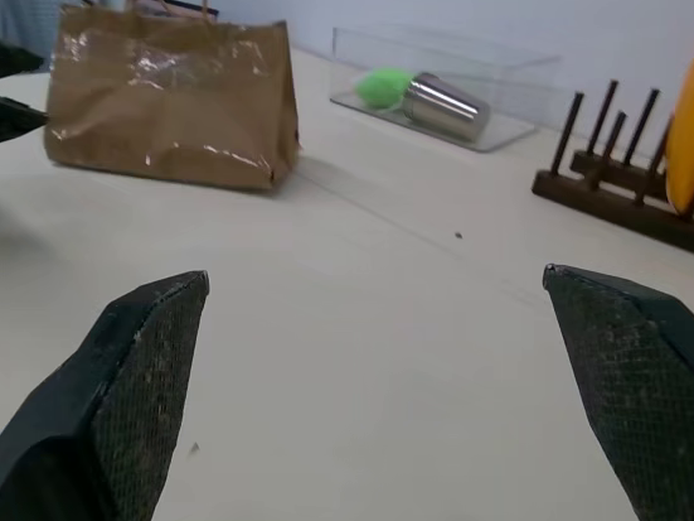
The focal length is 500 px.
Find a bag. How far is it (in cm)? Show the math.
Location: (158, 97)
Endpoints: (56, 44), (291, 77)
Size in pixels = √((291 − 56)² + (77 − 44)²) = 237 px
True size ≈ 19.6 cm
Distance = focal length × true size / size in pixels = 500 × 19.6 / 237 = 41.4 cm
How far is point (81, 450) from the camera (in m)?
0.06
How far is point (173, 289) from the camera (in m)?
0.09
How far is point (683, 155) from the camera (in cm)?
37.1
